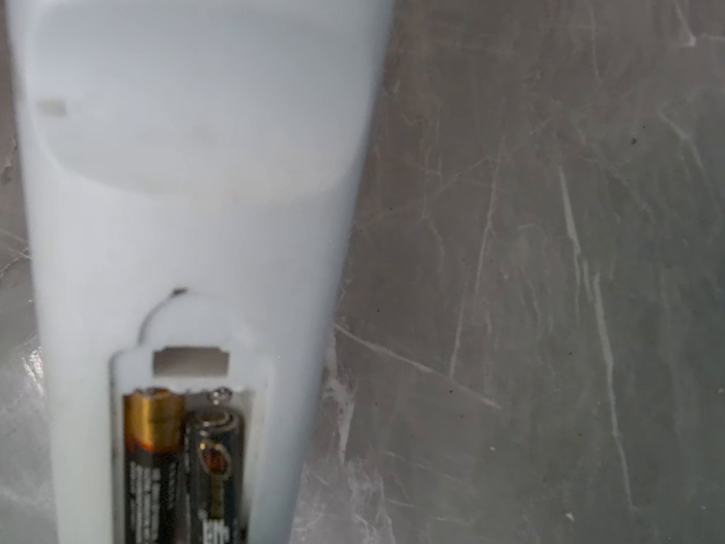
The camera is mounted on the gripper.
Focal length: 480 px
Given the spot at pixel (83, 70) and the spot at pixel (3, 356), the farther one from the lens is the spot at pixel (3, 356).
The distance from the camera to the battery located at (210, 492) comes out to 8cm.
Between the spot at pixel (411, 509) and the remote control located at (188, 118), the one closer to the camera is the remote control located at (188, 118).
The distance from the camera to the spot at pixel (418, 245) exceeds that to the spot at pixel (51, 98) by 15cm.
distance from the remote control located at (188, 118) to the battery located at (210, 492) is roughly 6cm
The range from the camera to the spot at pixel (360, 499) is 19cm.
